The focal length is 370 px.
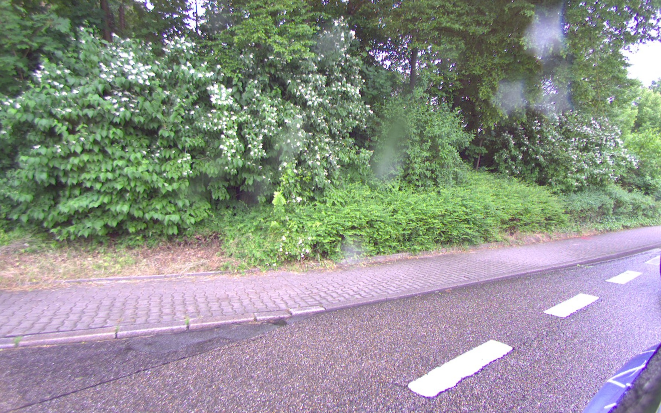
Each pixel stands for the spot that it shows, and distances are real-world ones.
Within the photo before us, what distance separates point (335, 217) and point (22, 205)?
5.33m

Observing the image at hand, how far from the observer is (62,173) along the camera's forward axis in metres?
5.72

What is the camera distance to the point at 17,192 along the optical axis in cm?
569

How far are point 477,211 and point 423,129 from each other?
251cm

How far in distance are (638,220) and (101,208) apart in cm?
1837

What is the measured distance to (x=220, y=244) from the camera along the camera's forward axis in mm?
6894

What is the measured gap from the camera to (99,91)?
6.29m

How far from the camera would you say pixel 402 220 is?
7.91m

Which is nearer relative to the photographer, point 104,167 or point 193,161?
point 104,167

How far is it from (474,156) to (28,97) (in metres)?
12.6

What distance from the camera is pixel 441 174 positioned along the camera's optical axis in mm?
9263

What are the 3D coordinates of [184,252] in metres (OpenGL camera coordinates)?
(-2.58, -0.78, -6.54)

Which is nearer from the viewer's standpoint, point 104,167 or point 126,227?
point 104,167

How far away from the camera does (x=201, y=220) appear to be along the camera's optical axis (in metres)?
7.10

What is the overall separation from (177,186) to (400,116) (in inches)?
253

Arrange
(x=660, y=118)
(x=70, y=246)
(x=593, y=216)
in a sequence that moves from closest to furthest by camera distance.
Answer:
(x=70, y=246), (x=593, y=216), (x=660, y=118)

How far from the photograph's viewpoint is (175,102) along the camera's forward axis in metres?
6.09

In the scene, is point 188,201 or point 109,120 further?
point 188,201

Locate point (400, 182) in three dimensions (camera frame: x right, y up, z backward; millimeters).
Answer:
(1702, 565, -9165)

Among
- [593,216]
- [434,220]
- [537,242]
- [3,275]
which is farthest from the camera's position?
[593,216]

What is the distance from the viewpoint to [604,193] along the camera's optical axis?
13420 mm

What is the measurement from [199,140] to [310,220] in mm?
2405

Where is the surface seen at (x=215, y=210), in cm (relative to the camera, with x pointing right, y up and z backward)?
(-231, -7, -741)
